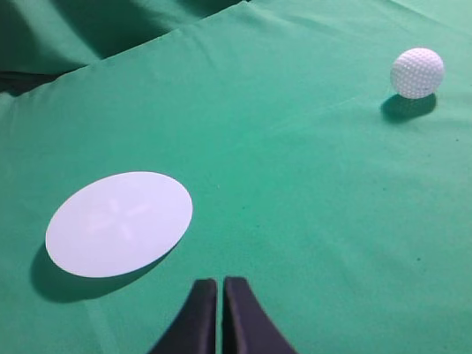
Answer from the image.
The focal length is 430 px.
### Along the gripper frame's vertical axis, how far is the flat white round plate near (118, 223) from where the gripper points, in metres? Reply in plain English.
Go 0.068 m down.

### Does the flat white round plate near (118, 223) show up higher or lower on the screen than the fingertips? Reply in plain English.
In the picture, the flat white round plate near (118, 223) appears higher than the fingertips.

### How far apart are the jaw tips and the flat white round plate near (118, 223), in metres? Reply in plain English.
0.232 m in a straight line.

